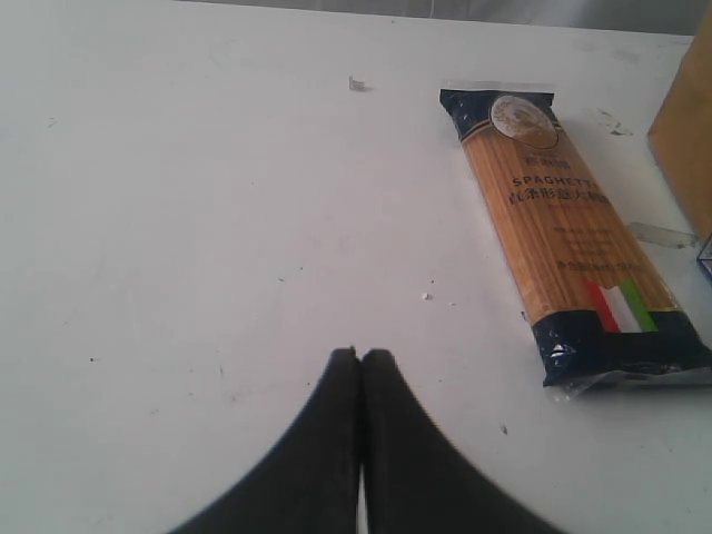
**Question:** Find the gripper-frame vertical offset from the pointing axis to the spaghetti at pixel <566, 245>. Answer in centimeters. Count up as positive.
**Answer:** -5.3

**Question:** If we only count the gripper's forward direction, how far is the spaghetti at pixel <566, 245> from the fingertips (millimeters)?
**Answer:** 228

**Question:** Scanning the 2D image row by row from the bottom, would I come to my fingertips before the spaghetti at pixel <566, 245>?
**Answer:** yes

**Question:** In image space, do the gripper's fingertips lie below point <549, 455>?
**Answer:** no

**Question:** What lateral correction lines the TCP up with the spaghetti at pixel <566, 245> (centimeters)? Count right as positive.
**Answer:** +13.4

